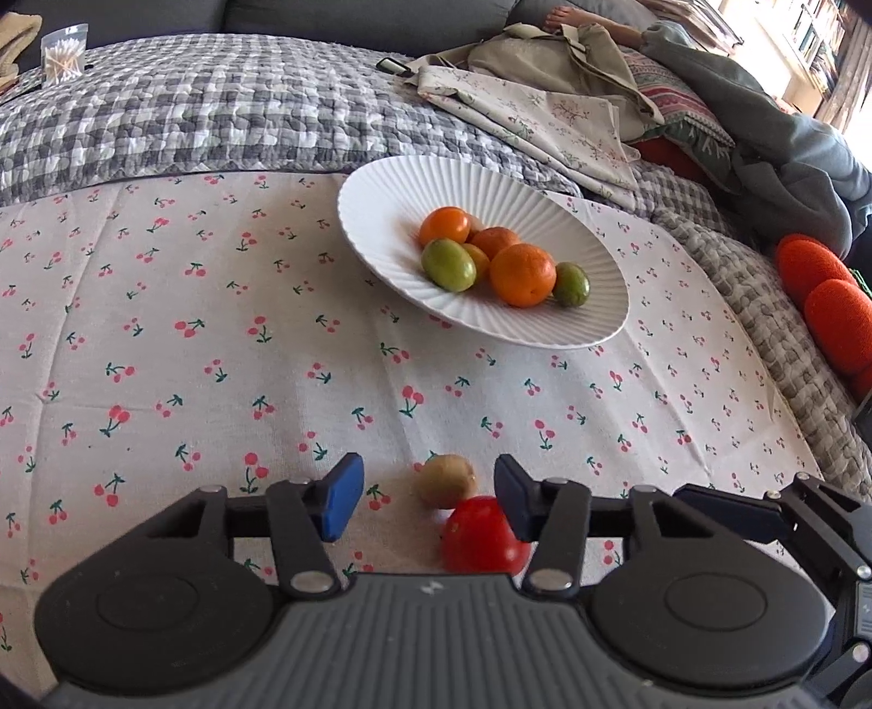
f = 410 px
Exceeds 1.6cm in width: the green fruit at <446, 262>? yes
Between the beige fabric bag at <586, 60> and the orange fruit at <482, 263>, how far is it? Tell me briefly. Straight line: 62cm.
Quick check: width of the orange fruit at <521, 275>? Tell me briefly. Best guess: 4cm.
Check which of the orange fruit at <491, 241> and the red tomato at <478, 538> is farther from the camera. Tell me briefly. The orange fruit is more distant.
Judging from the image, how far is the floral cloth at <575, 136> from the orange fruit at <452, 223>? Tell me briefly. About 36cm, straight-line.
